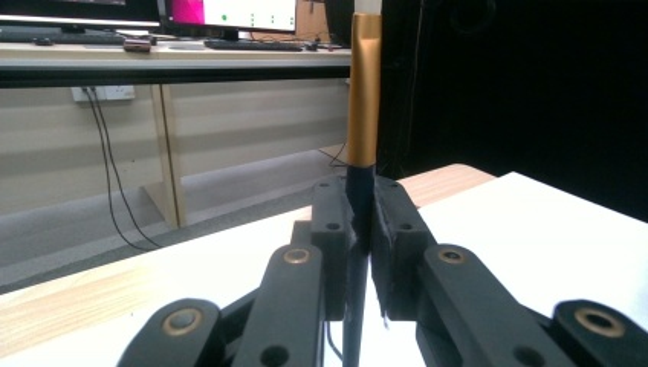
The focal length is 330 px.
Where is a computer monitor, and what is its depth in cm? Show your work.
Pixel: (222, 19)
Opposite edges: (161, 19), (294, 19)
Size in pixels = 294 - 161 = 133 px
Real size ~ 62.1 cm
Depth = focal length * real size / size in pixels = 330 * 62.1 / 133 = 154.1 cm
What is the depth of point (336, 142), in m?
1.909
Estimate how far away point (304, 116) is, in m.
1.687
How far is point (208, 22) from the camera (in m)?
1.453
